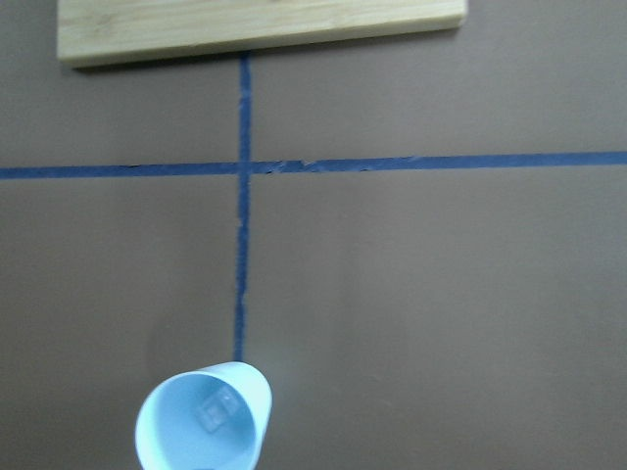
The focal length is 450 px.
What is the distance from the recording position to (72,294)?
1.228 feet

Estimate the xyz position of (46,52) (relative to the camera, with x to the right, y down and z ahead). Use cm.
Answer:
(-23.3, -15.8, 39.3)

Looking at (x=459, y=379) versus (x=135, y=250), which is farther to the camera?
(x=135, y=250)

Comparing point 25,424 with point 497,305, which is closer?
point 497,305

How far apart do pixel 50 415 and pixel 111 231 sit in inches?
6.22

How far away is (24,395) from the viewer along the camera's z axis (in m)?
0.37

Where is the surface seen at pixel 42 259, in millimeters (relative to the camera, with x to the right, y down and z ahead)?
(-228, 22, 379)

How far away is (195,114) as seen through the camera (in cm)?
37.5

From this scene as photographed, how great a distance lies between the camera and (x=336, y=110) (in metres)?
0.36

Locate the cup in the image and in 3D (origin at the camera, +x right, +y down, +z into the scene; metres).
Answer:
(167,431), at (-0.100, 0.135, 0.308)

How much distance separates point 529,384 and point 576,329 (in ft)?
0.17

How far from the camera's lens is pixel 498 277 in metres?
0.34

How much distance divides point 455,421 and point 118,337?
0.27 metres

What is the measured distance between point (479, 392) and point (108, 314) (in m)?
0.30

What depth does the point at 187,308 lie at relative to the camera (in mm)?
364

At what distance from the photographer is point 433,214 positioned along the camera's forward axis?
1.149 ft

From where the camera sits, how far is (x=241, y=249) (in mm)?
363

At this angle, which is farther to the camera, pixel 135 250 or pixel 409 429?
pixel 135 250
